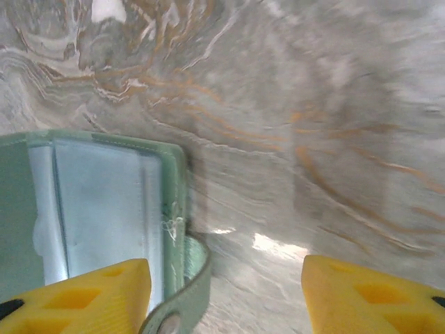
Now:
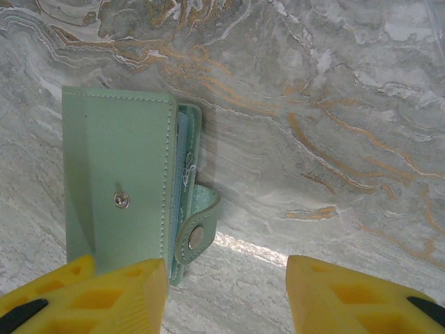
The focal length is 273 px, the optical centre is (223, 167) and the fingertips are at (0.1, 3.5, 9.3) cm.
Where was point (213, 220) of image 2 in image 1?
[198, 296]
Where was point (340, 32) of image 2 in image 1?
[361, 29]
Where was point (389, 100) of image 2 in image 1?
[443, 122]
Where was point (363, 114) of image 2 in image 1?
[405, 144]
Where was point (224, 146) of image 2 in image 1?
[220, 190]
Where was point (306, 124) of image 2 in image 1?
[321, 161]
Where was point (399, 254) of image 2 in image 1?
out of view
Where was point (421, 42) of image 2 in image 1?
out of view
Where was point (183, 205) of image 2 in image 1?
[174, 261]
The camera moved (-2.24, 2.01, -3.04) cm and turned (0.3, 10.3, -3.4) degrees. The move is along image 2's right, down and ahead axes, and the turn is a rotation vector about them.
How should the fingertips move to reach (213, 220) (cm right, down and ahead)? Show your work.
Same point in image 1: (198, 296)
Lens distortion: small
With the camera's turn undone = (198, 296) rotated by (-0.3, -10.3, 3.4) degrees = (139, 299)
Disparity in y = 299 - 220 = 79 px
Pixels from centre = 299 - 167 = 132 px
Depth = (focal length * move down - pixels from centre * move ahead) / disparity = (273 * 2.01 - 132 * (-3.04)) / 79 = (548.73 - (-401.28)) / 79 = 950.01 / 79 = 12.0 cm
Right of the camera = (x - centre x) * depth / focal length = (213 - 223) * 12.0 / 273 = -0.4 cm
Down from the camera = (y - centre y) * depth / focal length = (220 - 167) * 12.0 / 273 = 2.3 cm
Offset = (right, down, depth) - fingertips = (-0.4, 2.3, 12.0) - (0.1, 3.5, 9.3) = (-0.5, -1.2, 2.7) cm
Is that point where the fingertips would close? no
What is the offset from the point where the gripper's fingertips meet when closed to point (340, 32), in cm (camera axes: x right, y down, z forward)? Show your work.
Same point in image 1: (361, 29)
Lens distortion: small
With the camera's turn undone = (361, 29) rotated by (-0.3, -10.3, 3.4) degrees = (311, 47)
Disparity in x = 311 - 340 = -29 px
Pixels from centre = 311 - 223 = 88 px
Depth = (focal length * move right - pixels from centre * move ahead) / disparity = (273 * (-2.24) - 88 * (-3.04)) / (-29) = (-611.52 - (-267.52)) / (-29) = -344 / (-29) = 11.9 cm
Right of the camera: about 5.2 cm
Down from the camera: about -6.0 cm
Offset = (right, down, depth) - fingertips = (5.2, -6.0, 11.9) - (0.1, 3.5, 9.3) = (5.1, -9.5, 2.6) cm
Is that point where the fingertips would close? no
